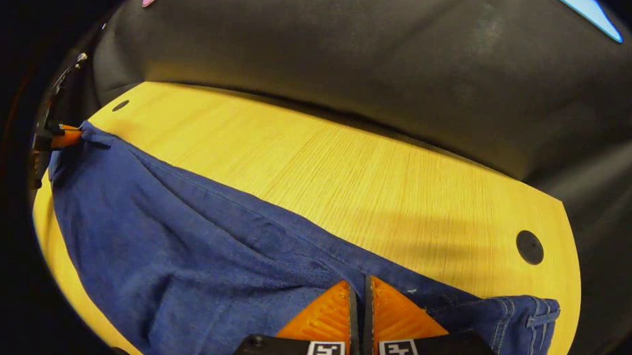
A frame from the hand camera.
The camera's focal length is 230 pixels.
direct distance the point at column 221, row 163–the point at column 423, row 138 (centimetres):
25.0
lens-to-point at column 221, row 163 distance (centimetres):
22.3
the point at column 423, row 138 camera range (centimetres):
26.5
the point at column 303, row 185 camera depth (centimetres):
21.0
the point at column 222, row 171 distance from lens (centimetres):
21.6
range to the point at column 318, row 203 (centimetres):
19.6
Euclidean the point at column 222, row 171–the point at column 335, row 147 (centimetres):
12.7
